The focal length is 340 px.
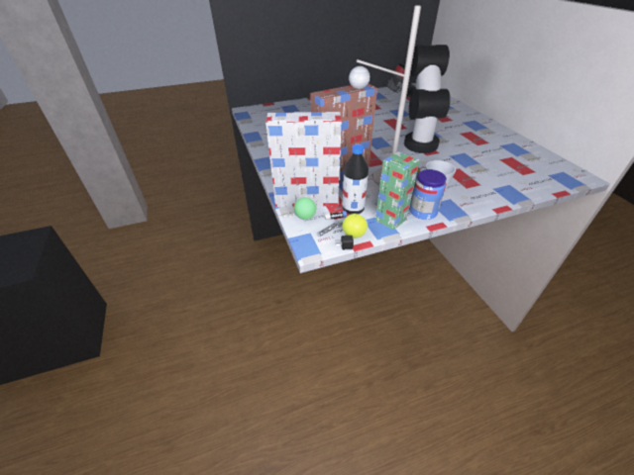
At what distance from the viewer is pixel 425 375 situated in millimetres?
1570

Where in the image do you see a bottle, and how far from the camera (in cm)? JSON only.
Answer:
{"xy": [355, 182], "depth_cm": 94.9}

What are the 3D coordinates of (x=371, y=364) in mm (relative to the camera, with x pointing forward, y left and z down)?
(1612, -264, 612)

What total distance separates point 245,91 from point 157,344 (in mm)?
1341

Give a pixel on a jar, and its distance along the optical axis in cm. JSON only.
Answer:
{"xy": [427, 194], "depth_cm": 94.0}

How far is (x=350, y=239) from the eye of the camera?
89.3 cm

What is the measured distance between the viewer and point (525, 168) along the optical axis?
121.6 centimetres

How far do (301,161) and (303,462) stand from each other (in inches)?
45.60

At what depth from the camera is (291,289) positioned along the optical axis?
77.06 inches

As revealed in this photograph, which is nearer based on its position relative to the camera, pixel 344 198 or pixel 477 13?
pixel 344 198

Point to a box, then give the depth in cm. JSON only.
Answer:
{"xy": [304, 156], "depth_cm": 94.2}

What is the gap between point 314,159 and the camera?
94.9cm

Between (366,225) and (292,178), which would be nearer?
(366,225)

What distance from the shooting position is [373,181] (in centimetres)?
115.6

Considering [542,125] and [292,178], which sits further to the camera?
[542,125]

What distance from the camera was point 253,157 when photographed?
1297 mm

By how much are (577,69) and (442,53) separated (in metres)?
0.459

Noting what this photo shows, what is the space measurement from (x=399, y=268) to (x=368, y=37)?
128.2 cm

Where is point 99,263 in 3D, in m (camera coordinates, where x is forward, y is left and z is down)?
(2.125, 1.377, 0.166)

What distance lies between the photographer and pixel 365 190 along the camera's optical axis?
3.225 feet
